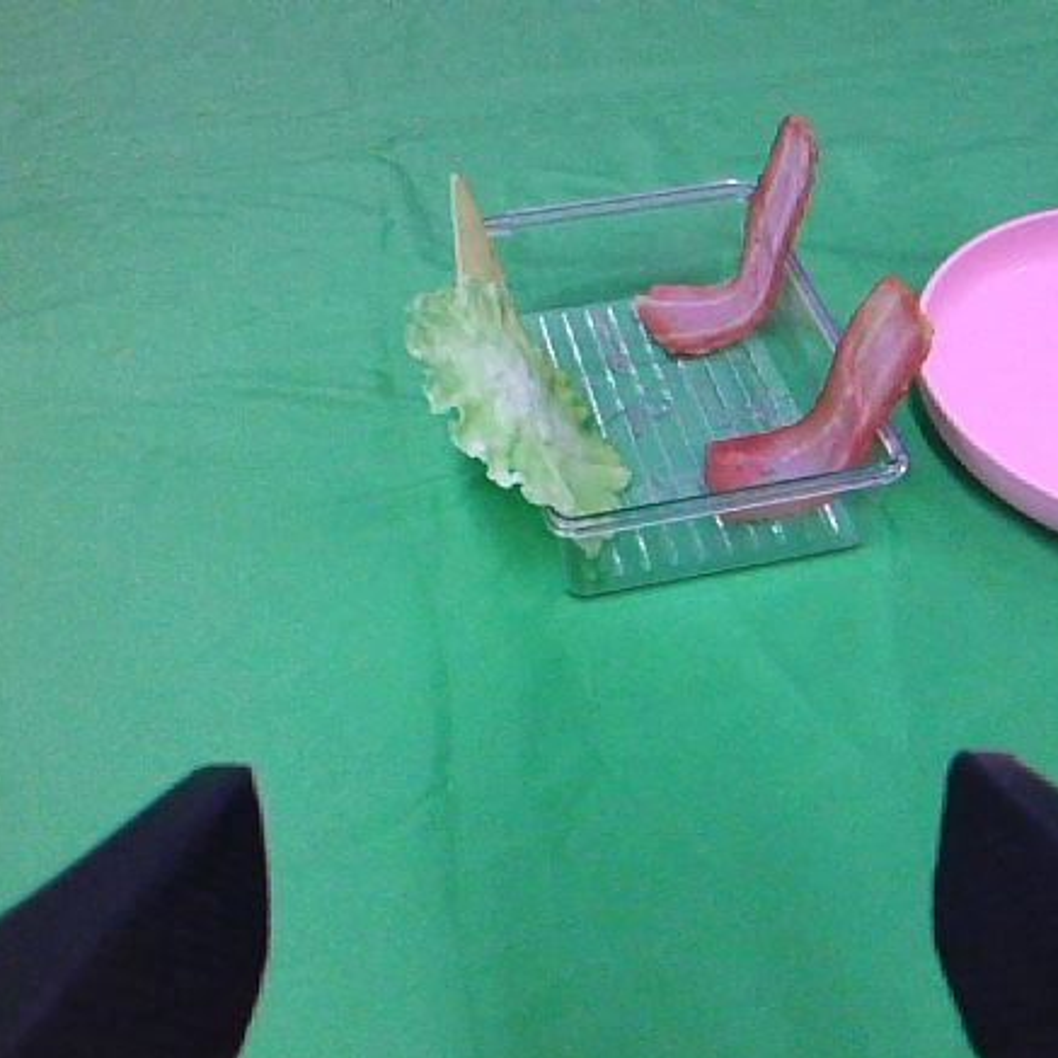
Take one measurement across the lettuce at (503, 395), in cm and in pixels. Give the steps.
Physical size ≈ 9.7 cm
Opposite edges: (436, 291), (580, 515)
Apparent size = √((580 - 436)² + (515 - 291)²) = 266 px
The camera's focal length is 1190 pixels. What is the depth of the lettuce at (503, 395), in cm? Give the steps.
Depth = focal length · physical size / apparent size = 1190 · 9.7 / 266 = 43.4 cm
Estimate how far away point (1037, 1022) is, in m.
0.099
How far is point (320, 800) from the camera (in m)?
0.396
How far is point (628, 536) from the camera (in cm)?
46.6
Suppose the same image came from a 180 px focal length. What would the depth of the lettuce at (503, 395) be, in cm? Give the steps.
Depth = focal length · physical size / apparent size = 180 · 9.7 / 266 = 6.6 cm
